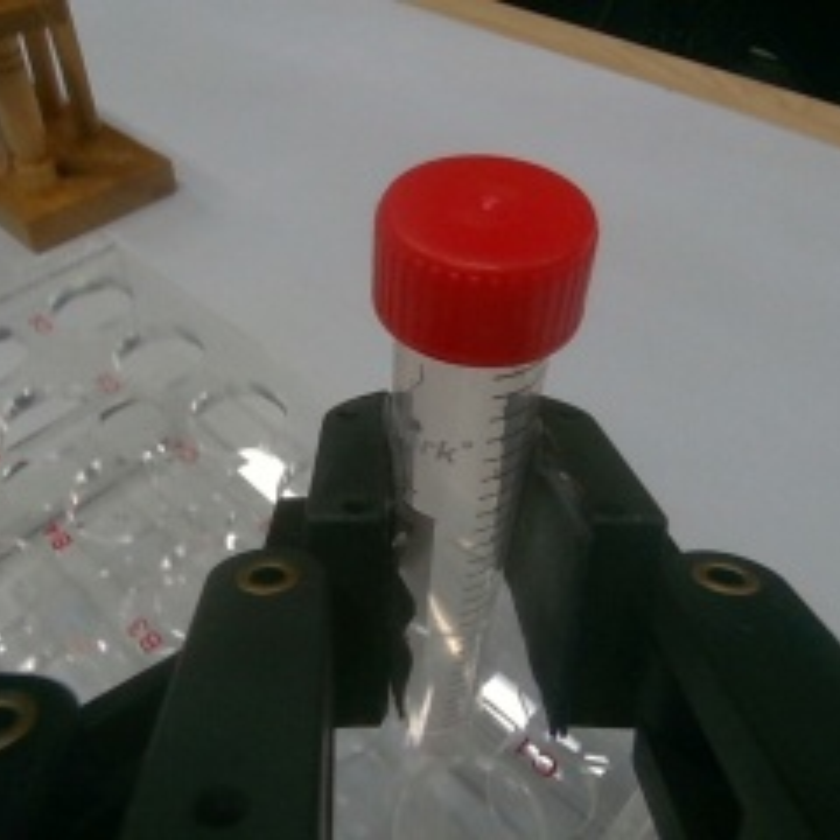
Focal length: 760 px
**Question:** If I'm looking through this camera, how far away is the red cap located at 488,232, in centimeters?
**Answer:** Looks like 5.6 centimeters.

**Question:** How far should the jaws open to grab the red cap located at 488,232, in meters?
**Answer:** Around 0.016 meters across.

